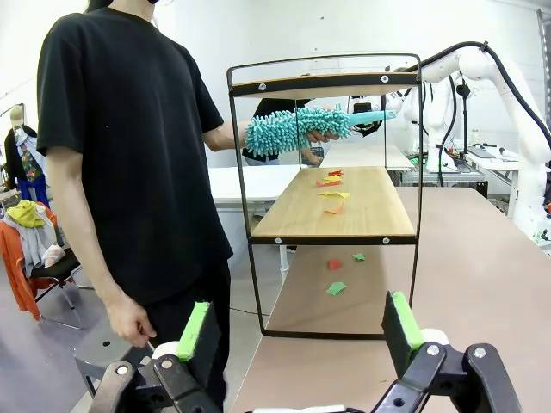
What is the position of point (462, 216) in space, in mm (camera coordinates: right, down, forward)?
(526, 15, 771)

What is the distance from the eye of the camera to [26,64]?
208.7cm

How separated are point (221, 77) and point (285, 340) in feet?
8.334

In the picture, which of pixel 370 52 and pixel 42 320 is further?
pixel 370 52

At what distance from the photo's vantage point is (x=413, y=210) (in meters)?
0.850

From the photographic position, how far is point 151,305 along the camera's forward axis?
0.532 m

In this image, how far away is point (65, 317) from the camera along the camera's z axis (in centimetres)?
170.8

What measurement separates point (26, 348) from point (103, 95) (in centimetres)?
193.9

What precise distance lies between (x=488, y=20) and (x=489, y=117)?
3.957ft

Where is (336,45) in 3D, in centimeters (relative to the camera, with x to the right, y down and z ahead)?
(66.2, -183.1, 306.5)

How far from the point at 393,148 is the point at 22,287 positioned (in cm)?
283.3

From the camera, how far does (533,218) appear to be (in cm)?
77.2

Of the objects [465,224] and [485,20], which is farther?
[485,20]

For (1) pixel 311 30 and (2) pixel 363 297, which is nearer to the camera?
(2) pixel 363 297

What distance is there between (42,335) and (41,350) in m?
0.162

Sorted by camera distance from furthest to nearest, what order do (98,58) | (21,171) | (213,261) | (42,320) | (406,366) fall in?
(21,171) → (42,320) → (213,261) → (98,58) → (406,366)

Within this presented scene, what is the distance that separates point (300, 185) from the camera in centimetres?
58.3

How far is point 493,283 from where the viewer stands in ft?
1.521

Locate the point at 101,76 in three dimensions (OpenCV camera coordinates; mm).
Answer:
(-274, -212, 403)

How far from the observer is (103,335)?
1013 mm

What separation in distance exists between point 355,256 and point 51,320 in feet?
6.941

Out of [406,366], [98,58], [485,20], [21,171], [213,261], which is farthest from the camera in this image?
[485,20]

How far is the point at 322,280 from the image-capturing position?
560 millimetres
